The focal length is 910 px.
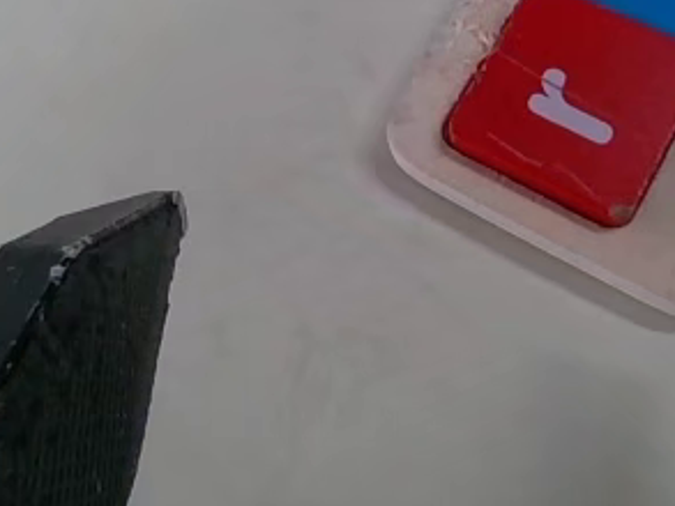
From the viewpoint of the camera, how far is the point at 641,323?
134 mm

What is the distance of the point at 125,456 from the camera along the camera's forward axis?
0.089 metres

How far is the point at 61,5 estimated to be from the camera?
0.166 meters

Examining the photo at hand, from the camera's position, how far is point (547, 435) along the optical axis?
0.132 metres

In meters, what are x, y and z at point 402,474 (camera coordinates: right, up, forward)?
(0.010, -0.032, 0.134)

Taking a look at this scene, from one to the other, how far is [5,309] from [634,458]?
0.300 feet

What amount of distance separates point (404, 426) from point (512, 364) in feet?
0.060

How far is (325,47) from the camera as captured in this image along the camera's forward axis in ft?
0.512

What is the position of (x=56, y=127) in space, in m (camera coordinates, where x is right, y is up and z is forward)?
(-0.048, 0.022, 0.158)

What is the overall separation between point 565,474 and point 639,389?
0.016 metres

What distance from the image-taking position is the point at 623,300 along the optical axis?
13.6 centimetres

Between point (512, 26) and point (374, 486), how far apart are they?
7.3cm

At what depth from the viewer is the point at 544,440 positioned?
0.433 ft

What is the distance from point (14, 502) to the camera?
0.068m

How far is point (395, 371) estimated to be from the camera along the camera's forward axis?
13.8 centimetres

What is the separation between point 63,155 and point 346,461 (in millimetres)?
70

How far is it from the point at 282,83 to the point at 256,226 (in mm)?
26

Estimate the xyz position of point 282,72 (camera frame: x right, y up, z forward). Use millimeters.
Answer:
(-9, 31, 156)
